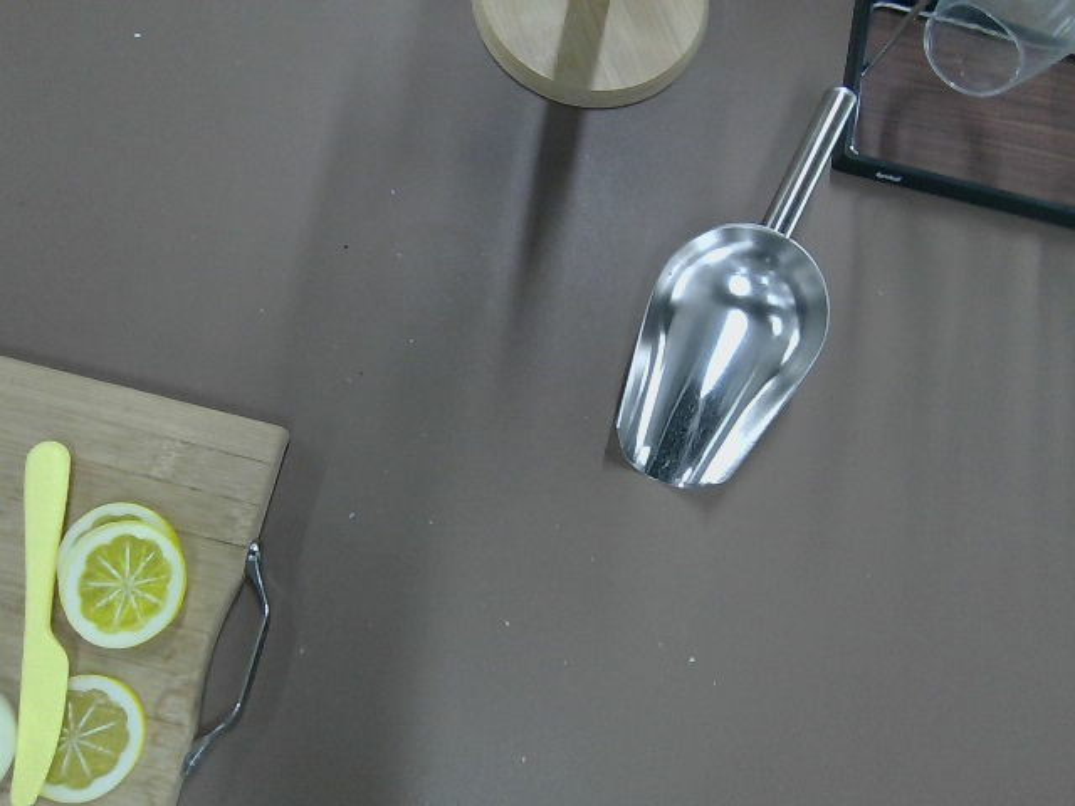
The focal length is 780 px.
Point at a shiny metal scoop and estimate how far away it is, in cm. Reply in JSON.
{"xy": [729, 343], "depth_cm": 42.5}
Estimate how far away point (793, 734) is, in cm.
42.2
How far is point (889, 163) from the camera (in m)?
0.482
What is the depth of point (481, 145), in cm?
47.1
